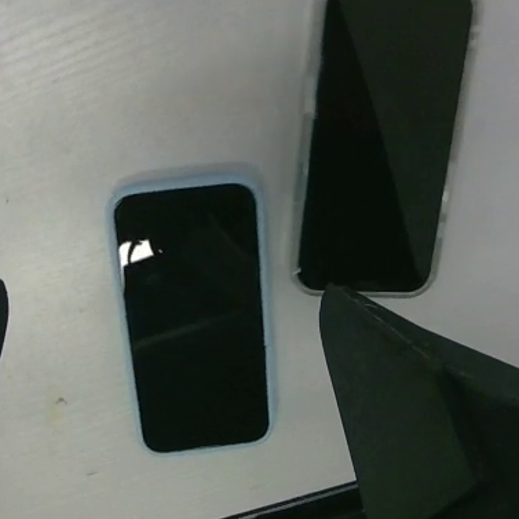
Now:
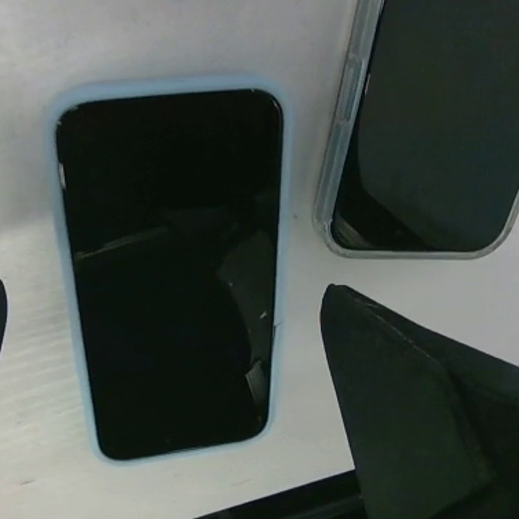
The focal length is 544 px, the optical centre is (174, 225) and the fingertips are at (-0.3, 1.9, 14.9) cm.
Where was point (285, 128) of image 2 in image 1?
[257, 207]
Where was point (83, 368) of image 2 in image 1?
[132, 378]
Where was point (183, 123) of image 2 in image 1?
[192, 206]
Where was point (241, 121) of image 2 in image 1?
[229, 206]
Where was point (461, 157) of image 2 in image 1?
[386, 223]
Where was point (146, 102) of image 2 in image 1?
[168, 194]
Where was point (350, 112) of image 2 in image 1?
[300, 195]
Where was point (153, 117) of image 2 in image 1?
[173, 203]
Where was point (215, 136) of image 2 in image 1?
[212, 215]
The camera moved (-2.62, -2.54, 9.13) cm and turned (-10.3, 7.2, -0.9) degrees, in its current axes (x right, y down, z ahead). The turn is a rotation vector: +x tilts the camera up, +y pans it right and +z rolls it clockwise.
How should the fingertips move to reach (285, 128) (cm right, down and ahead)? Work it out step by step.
Match in image 1: (257, 207)
Lens distortion: small
Corrected for the turn = (257, 207) rotated by (10.3, -7.2, 0.9) degrees = (190, 109)
Disparity in x = 190 − 285 = -95 px
Pixels from centre = 190 − 174 = 16 px
Depth = (focal length × move right − pixels from centre × move ahead) ÷ disparity = (544 × (-2.62) − 16 × 9.13) ÷ (-95) = (-1425.28 − 146.08) ÷ (-95) = -1571.36 ÷ (-95) = 16.5 cm
Right of the camera = (x − centre x) × depth ÷ focal length = (285 − 174) × 16.5 ÷ 544 = 3.4 cm
Down from the camera = (y − centre y) × depth ÷ focal length = (128 − 225) × 16.5 ÷ 544 = -2.9 cm
Offset = (right, down, depth) − fingertips = (3.4, -2.9, 16.5) − (-0.3, 1.9, 14.9) = (3.7, -4.8, 1.6) cm
If I closed now, would that point be between the fingertips? no
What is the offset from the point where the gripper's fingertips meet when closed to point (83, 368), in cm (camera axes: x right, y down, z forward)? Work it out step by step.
Match in image 1: (132, 378)
Lens distortion: small
Corrected for the turn = (132, 378) rotated by (10.3, -7.2, 0.9) degrees = (63, 277)
Disparity in y = 277 − 368 = -91 px
Pixels from centre = 277 − 225 = 52 px
Depth = (focal length × move down − pixels from centre × move ahead) ÷ disparity = (544 × (-2.54) − 52 × 9.13) ÷ (-91) = (-1381.76 − 474.76) ÷ (-91) = -1856.52 ÷ (-91) = 20.4 cm
Right of the camera = (x − centre x) × depth ÷ focal length = (83 − 174) × 20.4 ÷ 544 = -3.4 cm
Down from the camera = (y − centre y) × depth ÷ focal length = (368 − 225) × 20.4 ÷ 544 = 5.4 cm
Offset = (right, down, depth) − fingertips = (-3.4, 5.4, 20.4) − (-0.3, 1.9, 14.9) = (-3.1, 3.5, 5.5) cm
If I closed now, would that point be between the fingertips? no
